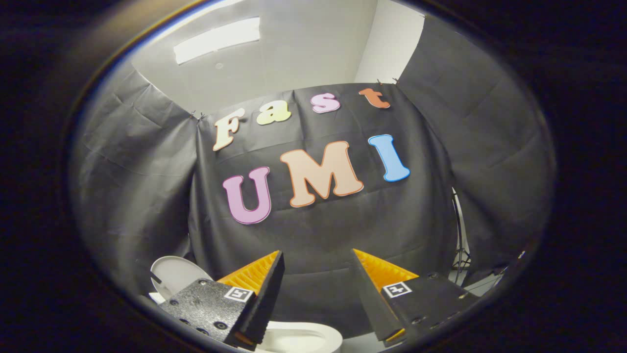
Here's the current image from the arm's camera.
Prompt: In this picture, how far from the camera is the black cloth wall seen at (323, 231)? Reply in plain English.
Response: Along the camera's viewing axis, the black cloth wall seen at (323, 231) is 63.1 cm out.

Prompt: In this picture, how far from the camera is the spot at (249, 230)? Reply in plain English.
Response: Along the camera's viewing axis, the spot at (249, 230) is 65.5 cm out.

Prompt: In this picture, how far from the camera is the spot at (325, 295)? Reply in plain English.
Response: Along the camera's viewing axis, the spot at (325, 295) is 50.7 cm out.

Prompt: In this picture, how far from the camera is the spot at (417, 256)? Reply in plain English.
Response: Along the camera's viewing axis, the spot at (417, 256) is 54.6 cm out.

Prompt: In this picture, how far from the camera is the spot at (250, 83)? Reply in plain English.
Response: Along the camera's viewing axis, the spot at (250, 83) is 152.9 cm out.

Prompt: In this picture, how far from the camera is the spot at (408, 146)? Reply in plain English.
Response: Along the camera's viewing axis, the spot at (408, 146) is 75.5 cm out.

